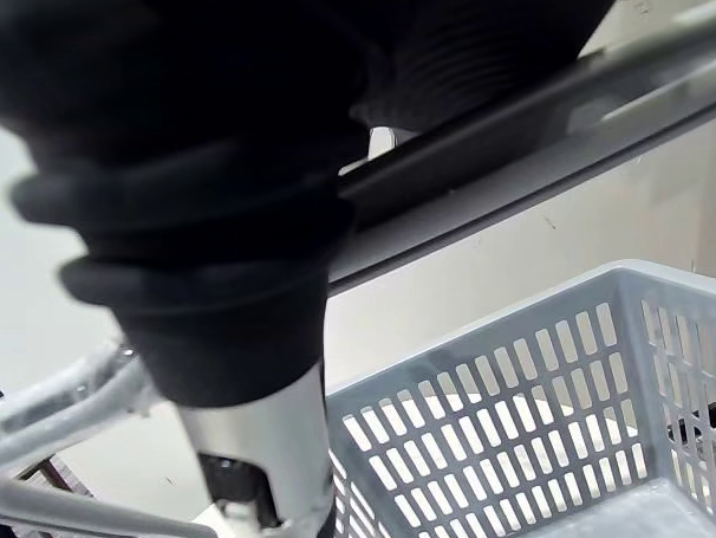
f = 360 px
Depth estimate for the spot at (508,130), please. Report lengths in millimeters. 110 mm
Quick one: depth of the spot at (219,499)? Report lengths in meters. 0.102 m
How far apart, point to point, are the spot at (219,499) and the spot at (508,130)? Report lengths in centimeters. 14.0 cm
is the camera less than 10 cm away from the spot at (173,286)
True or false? true
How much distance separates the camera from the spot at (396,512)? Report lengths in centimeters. 30.0 cm
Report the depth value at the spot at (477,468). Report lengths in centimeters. 22.5 cm
